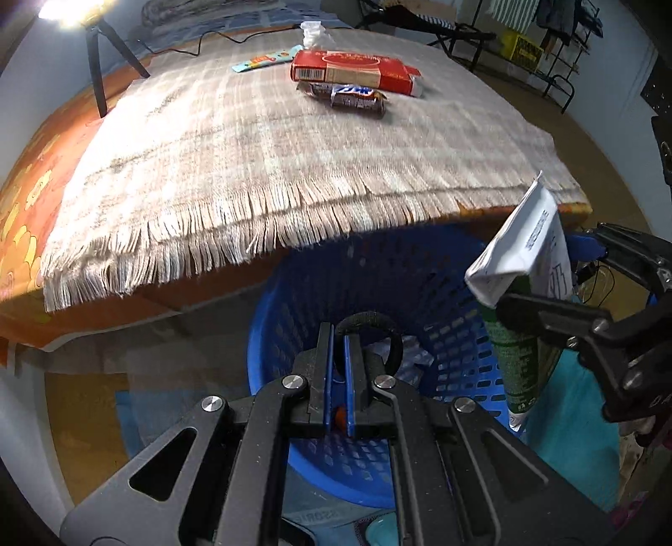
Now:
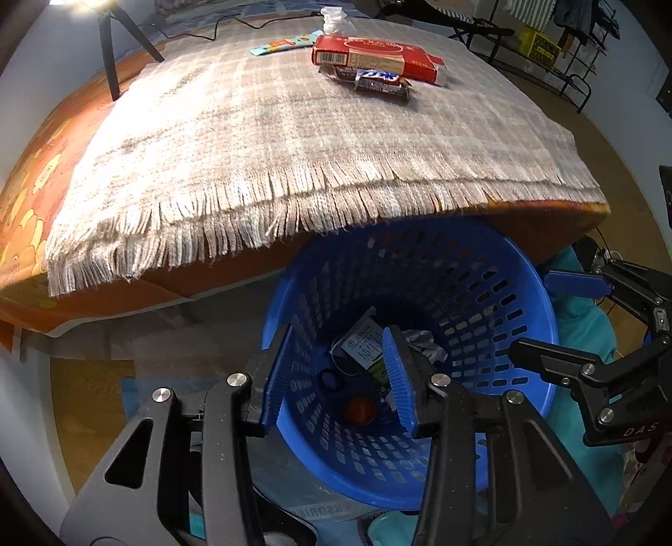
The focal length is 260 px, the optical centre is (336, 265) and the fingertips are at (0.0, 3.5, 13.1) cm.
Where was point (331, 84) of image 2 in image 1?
[308, 101]
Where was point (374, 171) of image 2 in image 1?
[347, 187]
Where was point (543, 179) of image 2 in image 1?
[519, 183]
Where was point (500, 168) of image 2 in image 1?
[473, 176]
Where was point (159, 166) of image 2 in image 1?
[147, 186]
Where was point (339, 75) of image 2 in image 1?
[316, 92]
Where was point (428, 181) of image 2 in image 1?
[400, 194]
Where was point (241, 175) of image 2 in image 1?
[222, 195]
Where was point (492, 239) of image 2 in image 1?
[468, 244]
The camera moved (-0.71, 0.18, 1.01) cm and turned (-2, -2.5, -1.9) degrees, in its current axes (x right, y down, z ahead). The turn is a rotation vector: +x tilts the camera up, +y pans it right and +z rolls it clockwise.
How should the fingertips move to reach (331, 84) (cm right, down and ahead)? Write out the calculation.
Same point in image 1: (308, 101)
Lens distortion: too large to triangulate
Estimated depth ≈ 19.2 cm
Right of the camera ≈ -0.5 cm
Down from the camera ≈ -16.3 cm
From the fingertips = (right, down, depth) - fingertips = (-0.5, -16.3, 19.2) - (0.0, 3.5, 13.1) = (-0.5, -19.8, 6.1) cm
Between the fingers? no
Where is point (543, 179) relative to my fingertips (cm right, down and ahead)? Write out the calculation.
Same point in image 1: (519, 183)
Lens distortion: too large to triangulate
Estimated depth ≈ 18.2 cm
Right of the camera ≈ 20.1 cm
Down from the camera ≈ -8.4 cm
From the fingertips = (right, down, depth) - fingertips = (20.1, -8.4, 18.2) - (0.0, 3.5, 13.1) = (20.1, -11.9, 5.1) cm
Between the fingers? no
